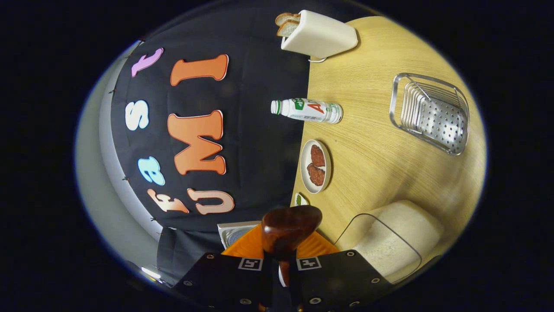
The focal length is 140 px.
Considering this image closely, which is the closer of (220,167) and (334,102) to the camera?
(334,102)

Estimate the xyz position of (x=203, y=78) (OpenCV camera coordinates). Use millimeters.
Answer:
(-355, -442, 492)

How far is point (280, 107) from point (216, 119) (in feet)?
1.38

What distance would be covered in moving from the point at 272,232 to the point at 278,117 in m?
0.67

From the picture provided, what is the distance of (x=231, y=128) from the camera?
0.65 meters

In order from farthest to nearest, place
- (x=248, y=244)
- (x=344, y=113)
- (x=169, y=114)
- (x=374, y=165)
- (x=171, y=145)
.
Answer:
(x=171, y=145) > (x=169, y=114) > (x=344, y=113) > (x=374, y=165) > (x=248, y=244)

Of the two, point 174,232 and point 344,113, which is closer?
point 344,113

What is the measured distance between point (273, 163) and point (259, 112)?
13.14 inches

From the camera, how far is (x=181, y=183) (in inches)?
28.49

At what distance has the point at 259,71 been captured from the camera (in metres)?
0.54

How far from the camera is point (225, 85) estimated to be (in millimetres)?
540

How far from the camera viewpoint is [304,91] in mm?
623

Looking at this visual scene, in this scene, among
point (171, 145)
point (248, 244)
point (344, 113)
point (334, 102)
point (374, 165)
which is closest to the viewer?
point (248, 244)

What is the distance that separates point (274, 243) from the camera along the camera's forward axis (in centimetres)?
7.3

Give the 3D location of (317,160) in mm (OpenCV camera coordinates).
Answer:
(149, 5, 502)

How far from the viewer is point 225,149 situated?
68.8 cm

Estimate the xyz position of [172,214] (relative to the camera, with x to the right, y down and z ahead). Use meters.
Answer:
(-0.916, 0.550, 0.854)

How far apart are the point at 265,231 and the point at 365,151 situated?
0.30 m

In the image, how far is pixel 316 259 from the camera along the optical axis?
0.07 metres

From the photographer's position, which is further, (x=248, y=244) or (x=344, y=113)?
(x=344, y=113)

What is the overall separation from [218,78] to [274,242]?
0.72m

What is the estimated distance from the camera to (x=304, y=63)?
541 millimetres

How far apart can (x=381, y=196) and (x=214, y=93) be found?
0.75 m
